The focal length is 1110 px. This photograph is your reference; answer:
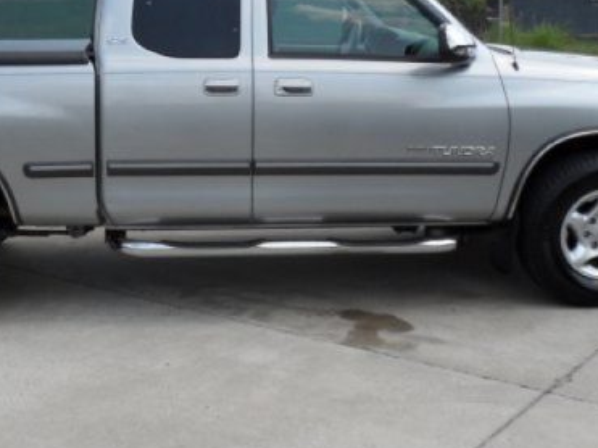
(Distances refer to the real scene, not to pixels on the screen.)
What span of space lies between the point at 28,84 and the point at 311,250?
1.66 metres

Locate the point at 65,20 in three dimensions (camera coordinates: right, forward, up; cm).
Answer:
(-309, 1443, 270)

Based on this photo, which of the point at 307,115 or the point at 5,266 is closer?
the point at 307,115

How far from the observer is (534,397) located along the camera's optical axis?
4913mm

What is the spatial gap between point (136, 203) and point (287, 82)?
98 cm

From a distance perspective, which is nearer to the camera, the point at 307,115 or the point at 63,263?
the point at 307,115

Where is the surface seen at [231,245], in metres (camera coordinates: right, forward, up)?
(-0.35, 5.69, -0.11)

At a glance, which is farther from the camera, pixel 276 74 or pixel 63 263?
pixel 63 263

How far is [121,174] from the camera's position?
219 inches

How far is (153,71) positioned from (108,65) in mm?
229

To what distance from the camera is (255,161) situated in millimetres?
5648

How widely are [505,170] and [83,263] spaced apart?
8.98 ft

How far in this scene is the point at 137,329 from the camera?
5.69m

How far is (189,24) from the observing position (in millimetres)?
5655

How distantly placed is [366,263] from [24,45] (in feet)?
8.31

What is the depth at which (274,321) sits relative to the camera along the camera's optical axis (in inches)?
230

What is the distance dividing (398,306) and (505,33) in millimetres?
19724

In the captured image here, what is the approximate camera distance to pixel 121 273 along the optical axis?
680 cm

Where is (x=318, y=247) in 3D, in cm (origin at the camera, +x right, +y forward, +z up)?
(9, 572, -12)

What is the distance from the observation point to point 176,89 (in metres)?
5.53

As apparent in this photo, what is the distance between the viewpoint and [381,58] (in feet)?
19.0
